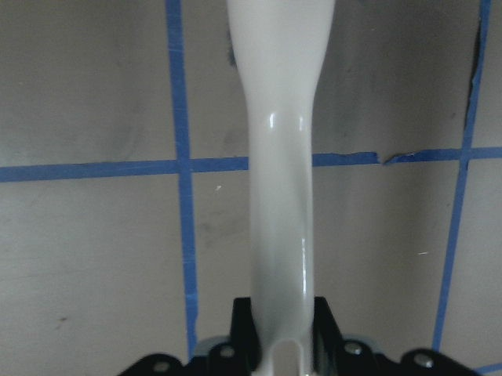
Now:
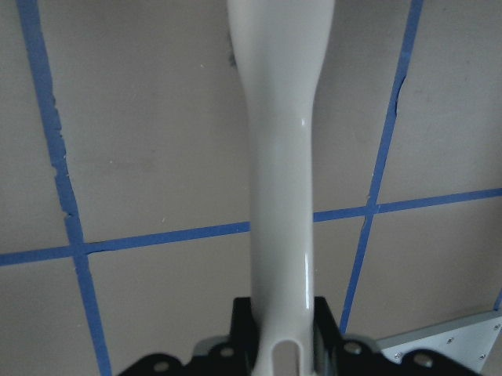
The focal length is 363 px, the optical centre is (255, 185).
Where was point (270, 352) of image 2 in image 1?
moved
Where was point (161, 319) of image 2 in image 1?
out of view
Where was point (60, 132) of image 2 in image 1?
out of view
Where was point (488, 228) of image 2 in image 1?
out of view
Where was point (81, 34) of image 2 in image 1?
out of view
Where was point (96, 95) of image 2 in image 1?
out of view
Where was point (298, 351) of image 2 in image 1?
moved
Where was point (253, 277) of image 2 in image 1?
moved
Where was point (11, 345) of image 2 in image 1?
out of view
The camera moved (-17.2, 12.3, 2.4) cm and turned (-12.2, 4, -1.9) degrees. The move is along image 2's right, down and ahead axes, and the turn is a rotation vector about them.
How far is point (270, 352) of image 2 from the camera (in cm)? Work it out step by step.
Same point in image 1: it moved, so can't triangulate
Depth ≈ 13.3 cm
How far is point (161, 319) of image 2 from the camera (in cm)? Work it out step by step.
Same point in image 1: out of view, so can't triangulate
Depth ≈ 31.5 cm
